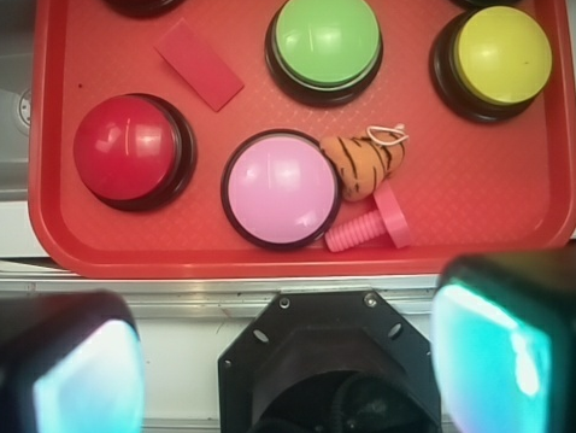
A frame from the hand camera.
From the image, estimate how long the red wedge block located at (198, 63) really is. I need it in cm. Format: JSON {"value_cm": 6.4}
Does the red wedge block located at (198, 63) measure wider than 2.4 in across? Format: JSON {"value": false}
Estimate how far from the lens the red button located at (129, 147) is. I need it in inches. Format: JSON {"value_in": 10.3}
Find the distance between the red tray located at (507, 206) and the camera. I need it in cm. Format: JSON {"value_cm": 29.1}
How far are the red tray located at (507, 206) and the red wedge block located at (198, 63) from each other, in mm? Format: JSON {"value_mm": 251}
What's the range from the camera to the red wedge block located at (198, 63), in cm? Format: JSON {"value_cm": 28.5}
